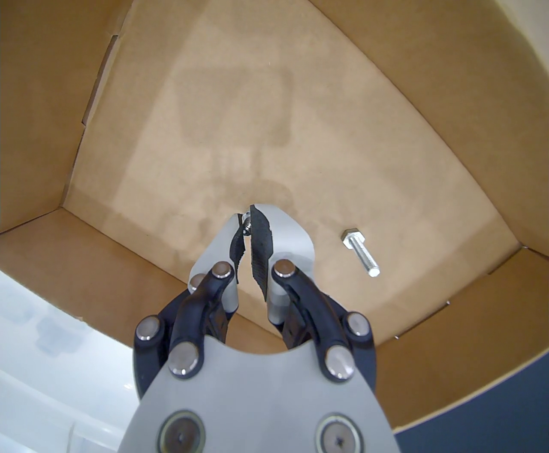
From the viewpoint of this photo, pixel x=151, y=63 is 114 millimetres away.
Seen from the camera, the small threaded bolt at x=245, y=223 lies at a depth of 126 millimetres.
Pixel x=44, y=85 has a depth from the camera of 93 millimetres.
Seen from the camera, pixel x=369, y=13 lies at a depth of 78 millimetres.
